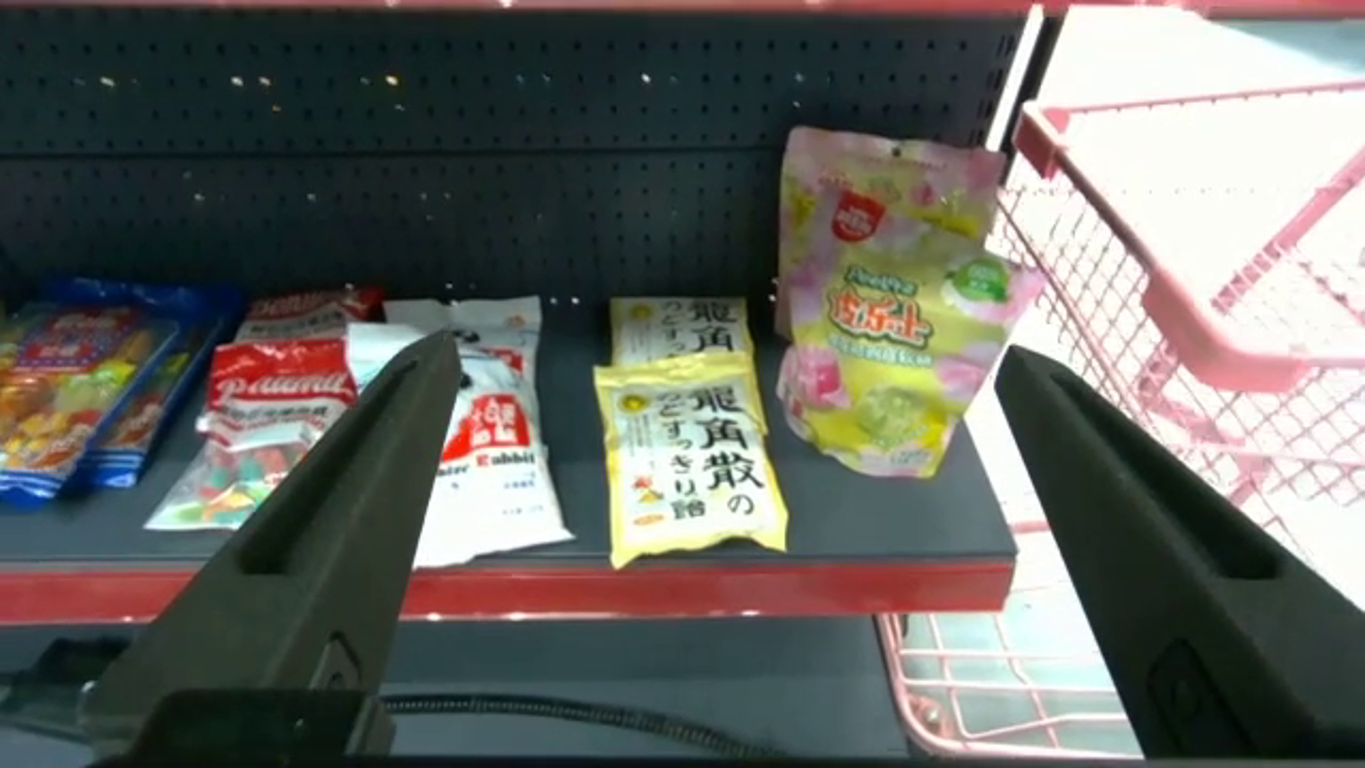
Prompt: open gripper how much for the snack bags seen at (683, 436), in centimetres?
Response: 11.7 cm

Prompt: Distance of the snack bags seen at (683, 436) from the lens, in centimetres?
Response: 54.3 cm

